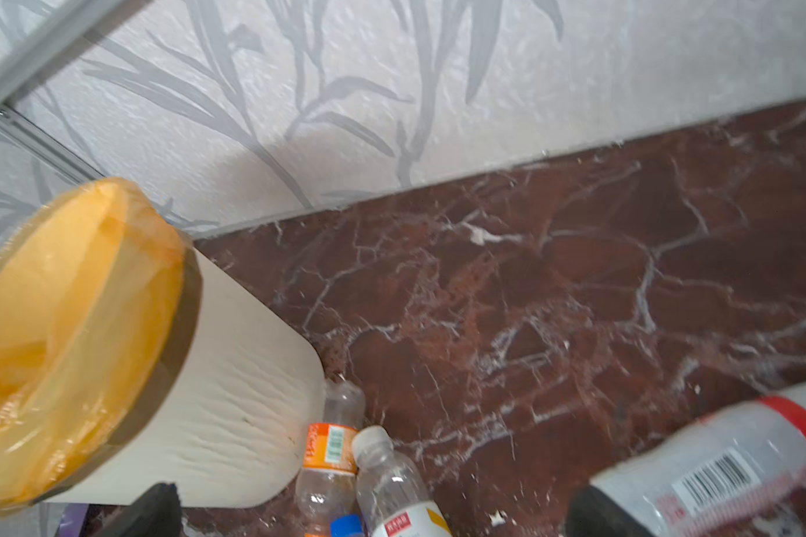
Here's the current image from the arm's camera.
- Looking at this frame, should the TCP go left to align with the white bottle seen at [749, 452]? (yes/no)
- No.
- Report the distance the white bottle seen at [749, 452] lies ahead of the fingertips along the gripper's heading. I need it in inches.
- Estimated 4.7 in.
